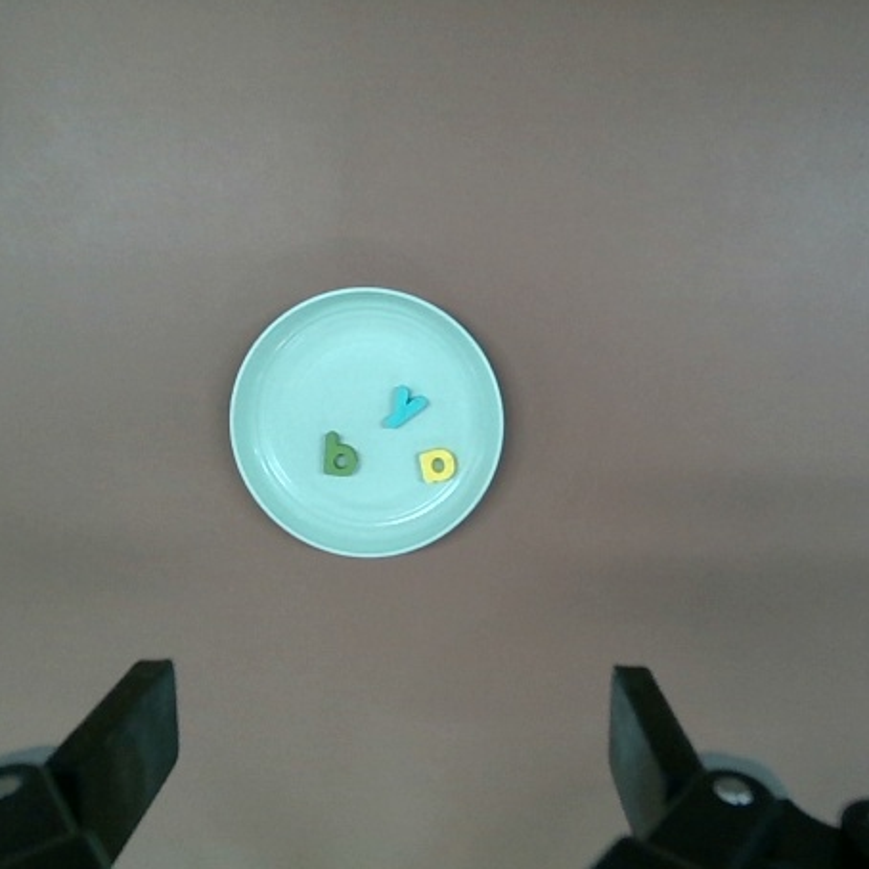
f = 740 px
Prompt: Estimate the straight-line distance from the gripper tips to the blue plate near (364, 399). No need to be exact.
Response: 0.40 m

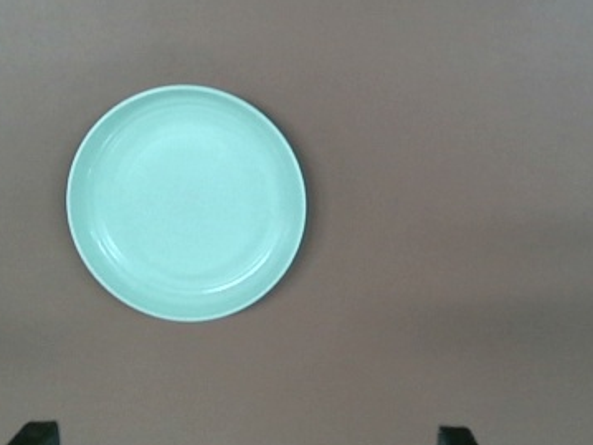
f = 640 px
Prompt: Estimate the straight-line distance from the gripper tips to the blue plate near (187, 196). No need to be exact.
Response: 0.40 m

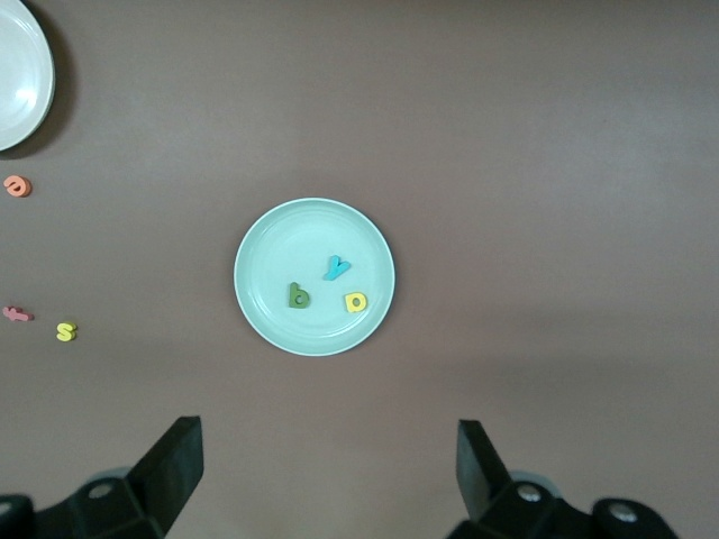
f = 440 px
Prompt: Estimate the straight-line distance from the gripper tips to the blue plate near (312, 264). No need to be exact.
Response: 0.40 m

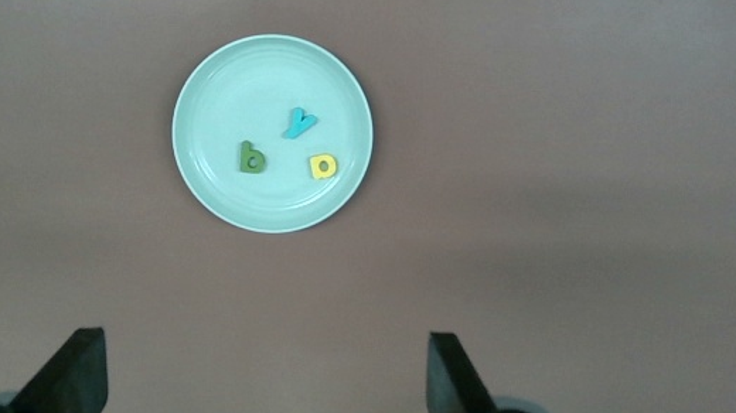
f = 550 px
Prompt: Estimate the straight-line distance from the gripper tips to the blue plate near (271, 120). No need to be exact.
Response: 0.41 m

